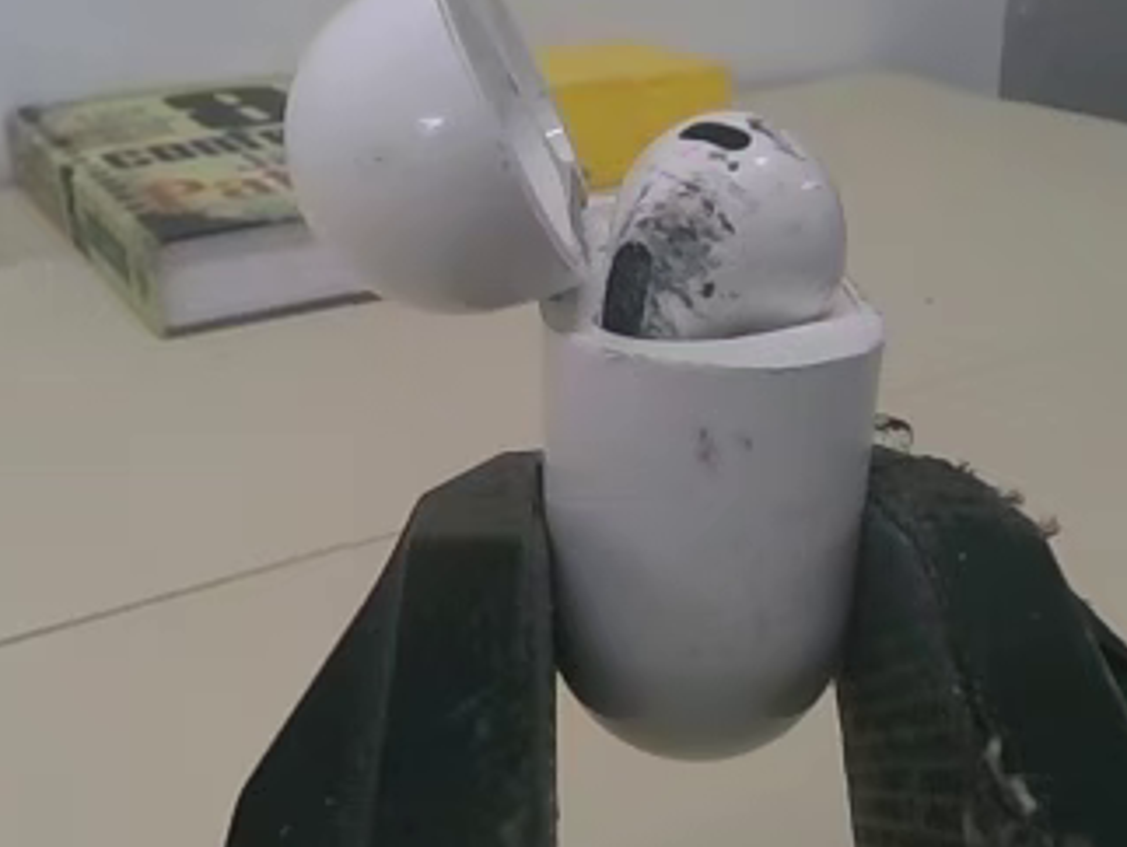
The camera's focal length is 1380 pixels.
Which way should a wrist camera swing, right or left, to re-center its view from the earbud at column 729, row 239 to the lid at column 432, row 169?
left
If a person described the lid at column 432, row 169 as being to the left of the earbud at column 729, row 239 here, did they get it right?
yes
